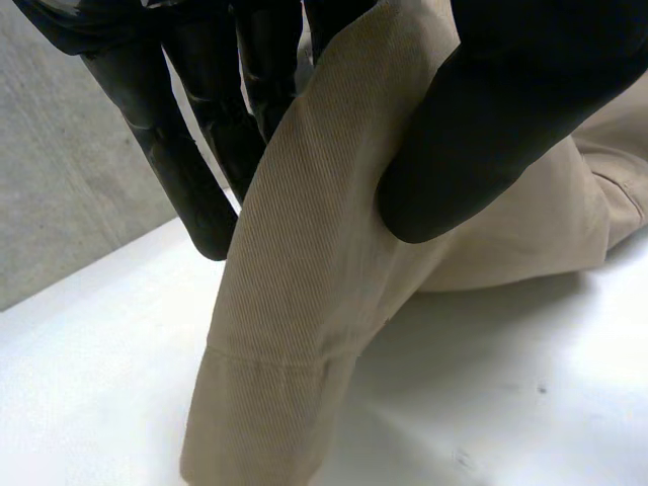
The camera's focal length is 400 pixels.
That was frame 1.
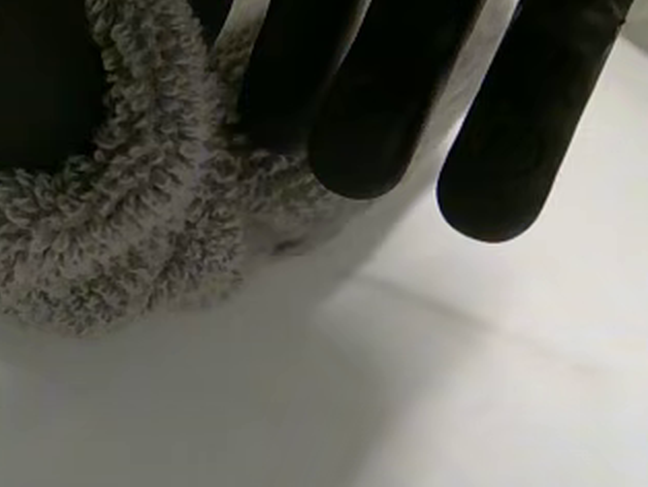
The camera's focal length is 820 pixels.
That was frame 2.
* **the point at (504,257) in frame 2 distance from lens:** 25 centimeters.
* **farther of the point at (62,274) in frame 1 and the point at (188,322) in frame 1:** The point at (62,274) in frame 1.
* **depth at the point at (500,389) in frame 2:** 20 centimeters.
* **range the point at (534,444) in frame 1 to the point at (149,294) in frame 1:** 39 centimeters.
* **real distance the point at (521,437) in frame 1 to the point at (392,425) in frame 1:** 6 centimeters.
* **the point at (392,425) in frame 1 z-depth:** 22 centimeters.
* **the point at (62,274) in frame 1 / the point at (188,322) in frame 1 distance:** 41 centimeters.
